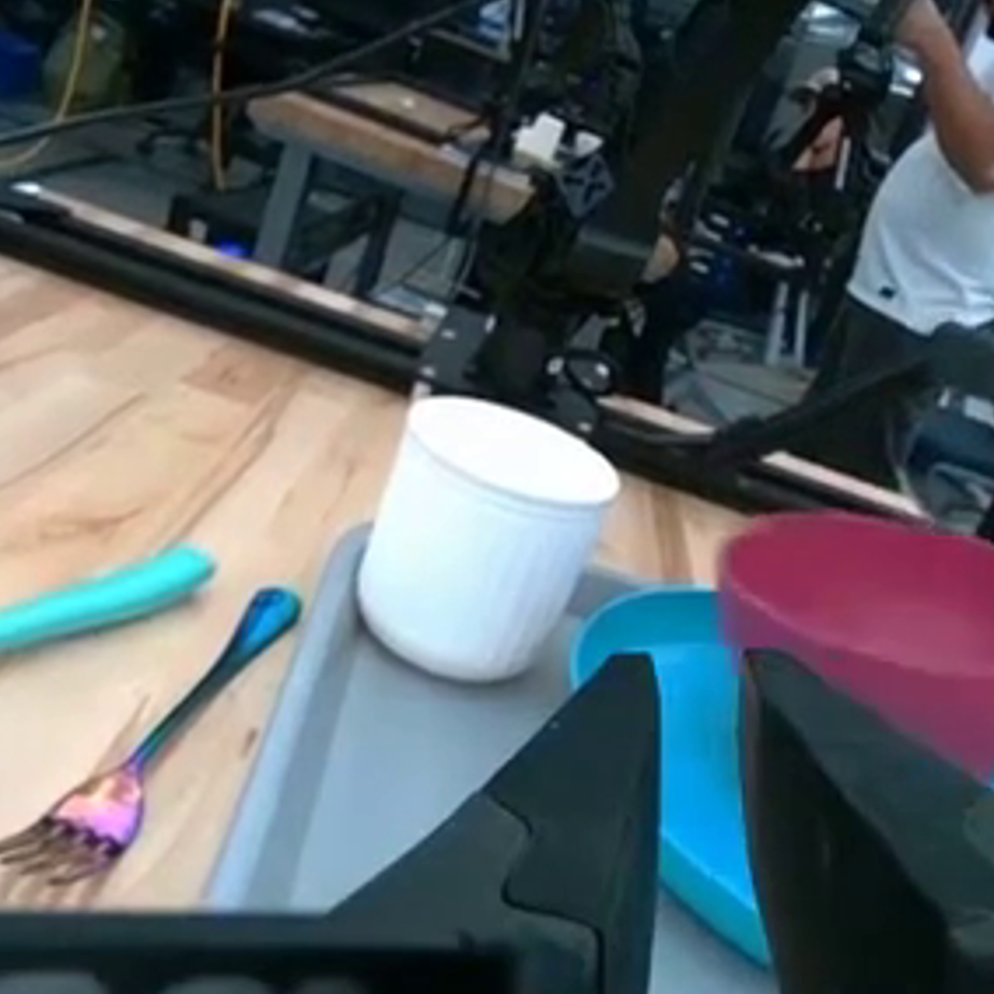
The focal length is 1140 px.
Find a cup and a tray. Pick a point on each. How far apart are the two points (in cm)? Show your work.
Cup: pixel (502, 491), depth ~ 41.3 cm
Tray: pixel (393, 740), depth ~ 40.2 cm
Difference across the image ~ 9.6 cm
Depth difference = 41.3 - 40.2 = 1.1 cm
Total distance = sqrt(difference across the image**2 + depth difference**2) = sqrt(9.6**2 + 1.1**2) = 9.7 cm
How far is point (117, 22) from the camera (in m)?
3.595
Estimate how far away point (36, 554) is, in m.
0.431
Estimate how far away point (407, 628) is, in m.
0.445
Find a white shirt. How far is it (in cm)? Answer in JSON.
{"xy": [953, 281], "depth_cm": 182.4}
